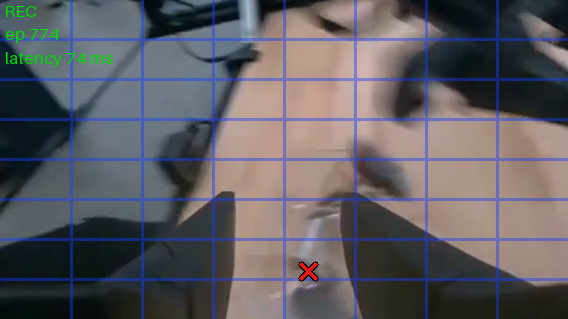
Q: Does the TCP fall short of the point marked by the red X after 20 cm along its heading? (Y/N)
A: N.
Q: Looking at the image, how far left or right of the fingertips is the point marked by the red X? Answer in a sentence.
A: In the left-right direction, the point marked by the red X is displaced from the claw by 3.4 cm to the right.
